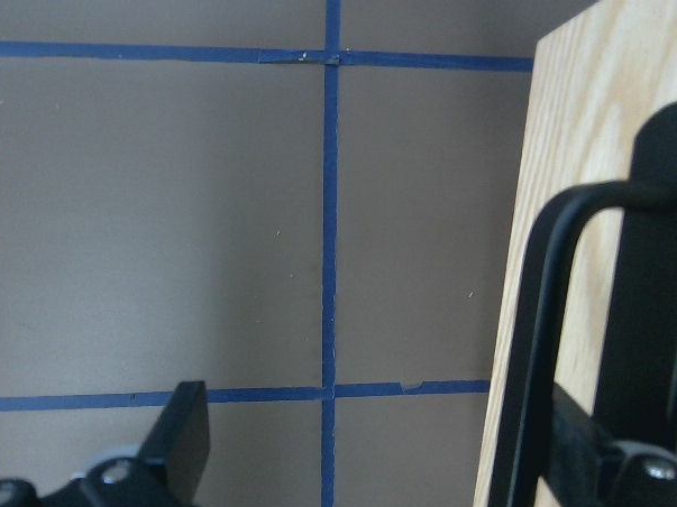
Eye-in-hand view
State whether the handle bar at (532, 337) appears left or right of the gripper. Right, no doubt.
